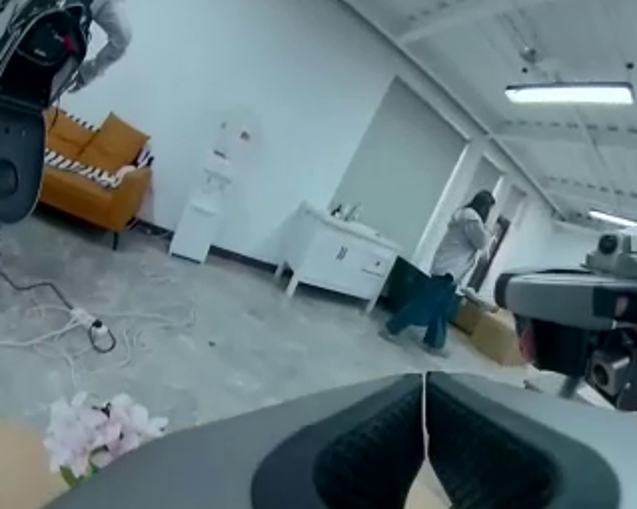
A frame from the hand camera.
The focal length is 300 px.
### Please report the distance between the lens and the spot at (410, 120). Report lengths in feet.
10.7 ft

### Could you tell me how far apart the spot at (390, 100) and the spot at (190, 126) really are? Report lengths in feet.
6.8 ft

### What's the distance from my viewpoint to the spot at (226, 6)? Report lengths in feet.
7.4 ft

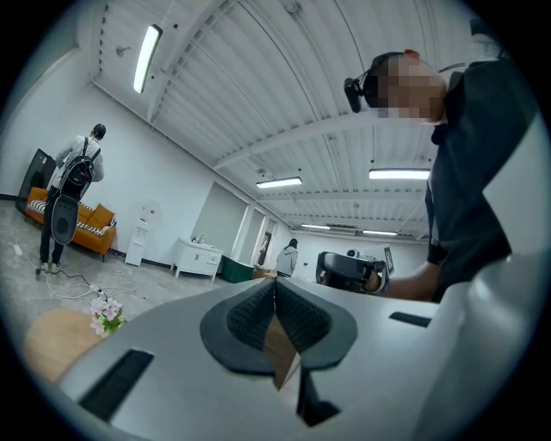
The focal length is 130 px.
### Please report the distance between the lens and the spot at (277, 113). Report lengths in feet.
5.2 ft

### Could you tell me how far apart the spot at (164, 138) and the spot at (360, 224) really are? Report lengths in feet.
20.1 ft

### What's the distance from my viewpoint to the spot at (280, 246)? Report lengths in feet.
17.5 ft

